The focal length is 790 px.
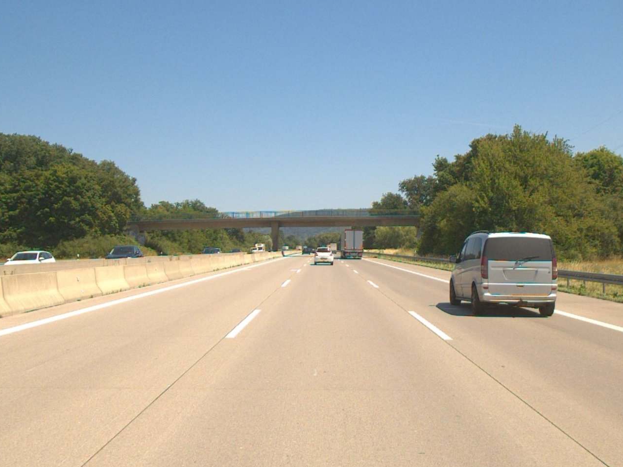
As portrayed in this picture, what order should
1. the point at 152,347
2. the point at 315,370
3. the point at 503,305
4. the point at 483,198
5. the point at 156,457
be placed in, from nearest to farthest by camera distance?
the point at 156,457
the point at 315,370
the point at 152,347
the point at 503,305
the point at 483,198

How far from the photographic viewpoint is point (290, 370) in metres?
9.86

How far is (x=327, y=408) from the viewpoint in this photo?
7486 millimetres

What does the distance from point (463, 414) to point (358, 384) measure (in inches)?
73.0

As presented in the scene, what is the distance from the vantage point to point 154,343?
1248 cm

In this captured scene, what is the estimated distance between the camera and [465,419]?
7035 millimetres

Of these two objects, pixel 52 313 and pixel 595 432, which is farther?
pixel 52 313

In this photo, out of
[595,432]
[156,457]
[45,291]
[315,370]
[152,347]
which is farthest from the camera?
[45,291]

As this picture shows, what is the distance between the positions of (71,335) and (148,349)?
253 centimetres

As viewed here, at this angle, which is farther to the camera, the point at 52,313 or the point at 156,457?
the point at 52,313

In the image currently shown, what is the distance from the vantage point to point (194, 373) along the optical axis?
9608 millimetres

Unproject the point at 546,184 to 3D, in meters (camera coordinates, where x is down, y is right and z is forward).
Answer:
(-4.34, 21.96, 73.09)

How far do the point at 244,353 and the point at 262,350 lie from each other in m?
0.42

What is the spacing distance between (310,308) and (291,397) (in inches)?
458

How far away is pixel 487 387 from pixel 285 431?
9.92 ft

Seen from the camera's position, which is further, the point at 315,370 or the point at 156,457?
the point at 315,370

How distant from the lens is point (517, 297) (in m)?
16.7

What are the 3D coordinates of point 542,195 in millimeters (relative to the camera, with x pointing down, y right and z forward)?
(-3316, 21347, 72045)

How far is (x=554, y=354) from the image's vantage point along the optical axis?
11239 mm

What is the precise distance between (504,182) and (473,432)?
6786 cm

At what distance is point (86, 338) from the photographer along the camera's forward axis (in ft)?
43.4

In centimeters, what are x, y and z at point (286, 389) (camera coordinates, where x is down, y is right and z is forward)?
(160, -27, 854)

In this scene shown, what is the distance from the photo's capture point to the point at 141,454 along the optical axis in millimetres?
5783
